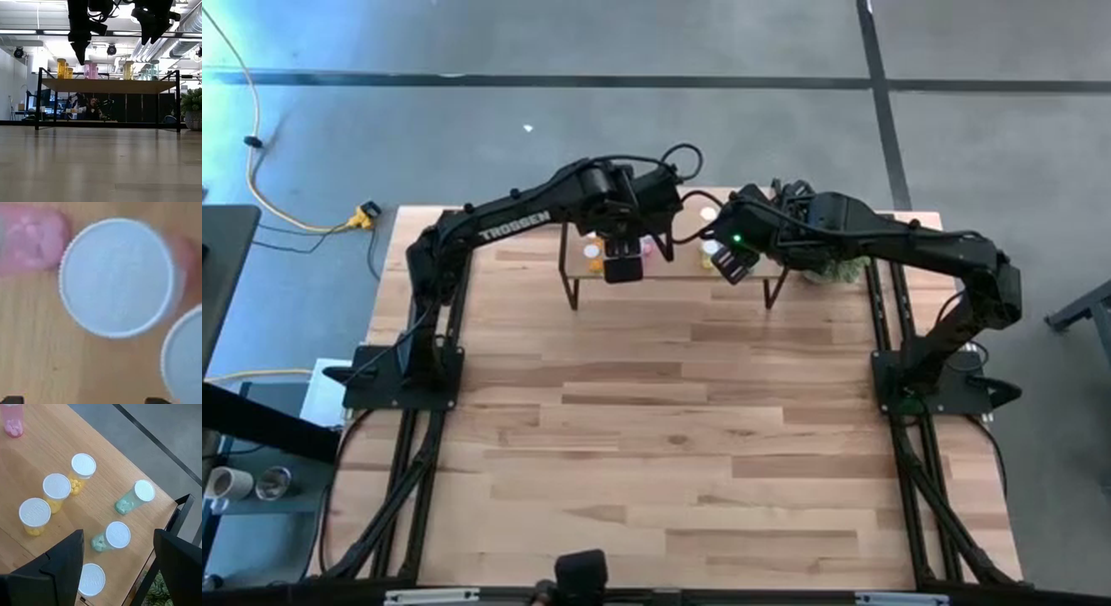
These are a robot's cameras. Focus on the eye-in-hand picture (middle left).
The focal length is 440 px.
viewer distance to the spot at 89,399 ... 6.8 in
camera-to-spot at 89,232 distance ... 3.9 in
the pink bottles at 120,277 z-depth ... 3.9 in
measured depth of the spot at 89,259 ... 3.9 in
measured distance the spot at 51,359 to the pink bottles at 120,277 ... 3.4 in
